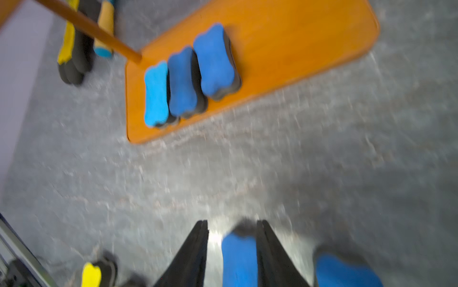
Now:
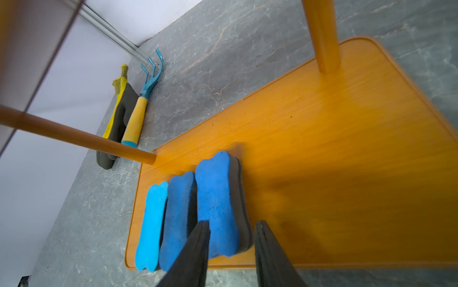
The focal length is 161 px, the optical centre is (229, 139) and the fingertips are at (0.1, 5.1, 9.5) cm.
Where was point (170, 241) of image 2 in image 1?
[178, 95]
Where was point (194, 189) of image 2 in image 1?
[193, 57]
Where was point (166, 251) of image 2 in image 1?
[175, 103]
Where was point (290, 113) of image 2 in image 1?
out of view
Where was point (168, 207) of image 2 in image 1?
[171, 76]
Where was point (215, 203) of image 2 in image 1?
[214, 59]
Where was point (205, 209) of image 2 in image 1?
[207, 64]
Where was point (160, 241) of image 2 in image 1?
[168, 100]
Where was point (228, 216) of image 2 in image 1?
[225, 61]
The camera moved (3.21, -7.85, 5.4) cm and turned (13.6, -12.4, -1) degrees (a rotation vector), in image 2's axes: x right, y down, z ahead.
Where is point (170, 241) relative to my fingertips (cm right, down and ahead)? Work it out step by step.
Match in image 1: (178, 95)
Lens distortion: small, but non-square pixels can throw off triangulation
Estimated depth ≈ 12.8 cm
Right of the camera ≈ -4.7 cm
Down from the camera ≈ 7.5 cm
Offset = (right, down, depth) - fingertips = (-4.7, 7.5, 12.8) - (0.1, 5.1, 9.5) = (-4.8, 2.4, 3.3) cm
Would closing now pinch that exact spot? no
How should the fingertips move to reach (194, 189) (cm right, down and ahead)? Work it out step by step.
Match in image 1: (193, 57)
Lens distortion: small, but non-square pixels can throw off triangulation
Estimated depth ≈ 13.6 cm
Right of the camera ≈ -3.0 cm
Down from the camera ≈ 3.9 cm
Offset = (right, down, depth) - fingertips = (-3.0, 3.9, 13.6) - (0.1, 5.1, 9.5) = (-3.1, -1.2, 4.1) cm
Would closing now pinch that exact spot? no
